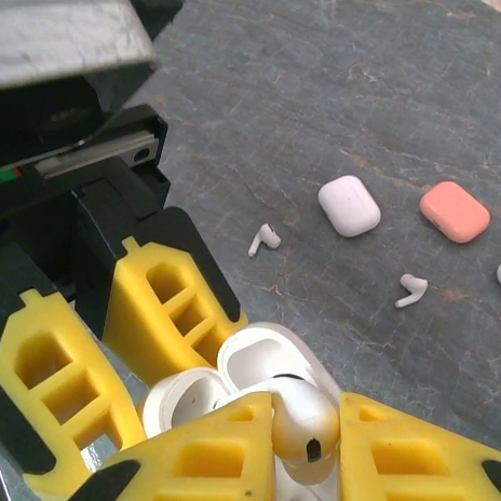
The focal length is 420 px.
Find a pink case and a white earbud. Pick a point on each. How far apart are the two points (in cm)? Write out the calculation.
Pink case: at (447, 204), depth ≈ 38.0 cm
White earbud: at (416, 285), depth ≈ 35.2 cm
Gap in the image plane ≈ 7.9 cm
Depth gap = 38.0 − 35.2 = 2.8 cm
Distance = √(gap in the image plane² + depth gap²) = √(7.9² + 2.8²) = 8.4 cm
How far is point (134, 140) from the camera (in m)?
0.132
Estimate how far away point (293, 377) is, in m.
0.095
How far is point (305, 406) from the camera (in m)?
0.084
